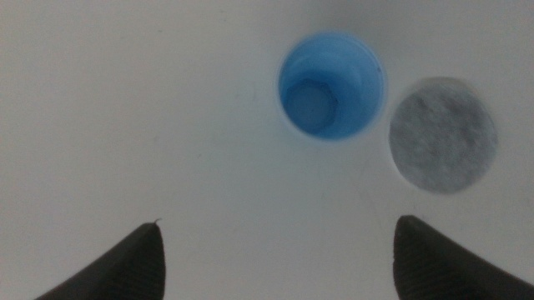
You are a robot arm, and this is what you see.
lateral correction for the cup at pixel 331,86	right
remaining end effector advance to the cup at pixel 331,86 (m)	0.20
